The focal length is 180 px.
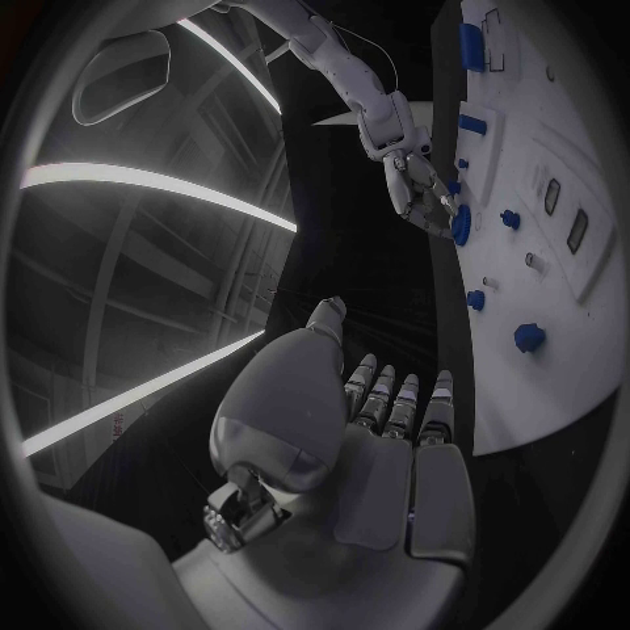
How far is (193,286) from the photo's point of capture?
1887mm

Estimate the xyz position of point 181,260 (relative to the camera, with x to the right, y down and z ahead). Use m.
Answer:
(-1.592, -0.520, 1.713)

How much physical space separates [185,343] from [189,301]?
17.56 inches

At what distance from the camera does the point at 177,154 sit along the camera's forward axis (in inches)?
57.93

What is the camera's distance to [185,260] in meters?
1.755

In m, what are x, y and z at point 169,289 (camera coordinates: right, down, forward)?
(-1.709, -0.247, 1.656)

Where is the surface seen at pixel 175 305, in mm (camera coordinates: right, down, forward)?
(-1698, -104, 1745)

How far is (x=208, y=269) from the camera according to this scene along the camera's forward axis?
202.0 centimetres

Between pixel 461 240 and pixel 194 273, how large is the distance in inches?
94.72

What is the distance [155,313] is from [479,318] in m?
2.464

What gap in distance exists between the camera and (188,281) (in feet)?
5.962

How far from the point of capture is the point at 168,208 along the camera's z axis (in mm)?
1446

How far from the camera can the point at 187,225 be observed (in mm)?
1684

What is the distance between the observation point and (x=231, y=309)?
2056 millimetres

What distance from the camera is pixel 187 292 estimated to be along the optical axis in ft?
6.059
